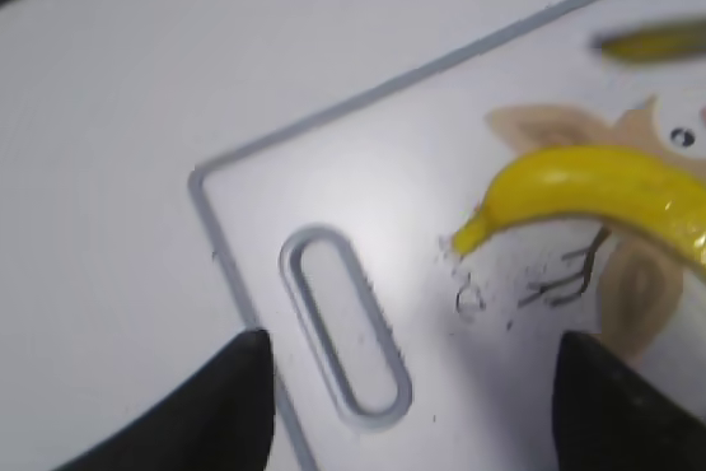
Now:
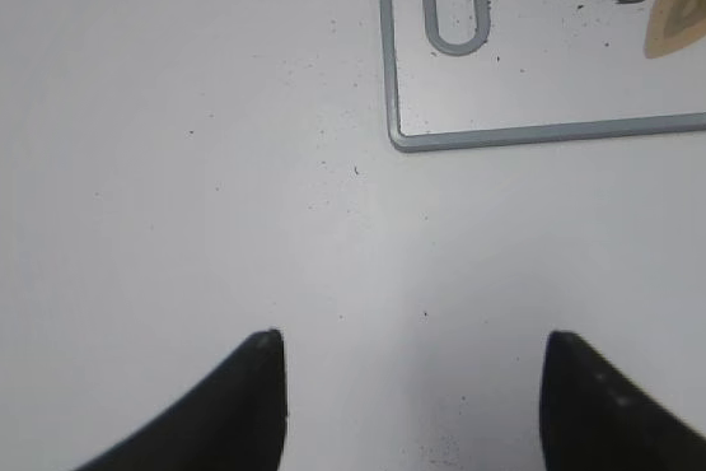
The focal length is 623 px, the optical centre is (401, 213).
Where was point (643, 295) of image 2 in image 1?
out of view
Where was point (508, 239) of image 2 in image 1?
out of view
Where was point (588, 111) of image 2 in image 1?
hidden
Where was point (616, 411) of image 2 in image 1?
on the gripper
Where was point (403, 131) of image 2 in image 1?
out of view
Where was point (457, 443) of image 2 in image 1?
out of view
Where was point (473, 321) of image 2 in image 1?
out of view
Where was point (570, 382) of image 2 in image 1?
on the gripper
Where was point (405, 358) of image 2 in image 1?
out of view
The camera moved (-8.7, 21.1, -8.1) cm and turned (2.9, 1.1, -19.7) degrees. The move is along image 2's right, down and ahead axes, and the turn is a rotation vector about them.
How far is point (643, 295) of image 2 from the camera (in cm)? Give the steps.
In image 1: out of view, so can't triangulate
Depth ≈ 36.6 cm
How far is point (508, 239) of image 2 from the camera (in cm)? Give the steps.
In image 1: out of view, so can't triangulate
Depth ≈ 37.4 cm
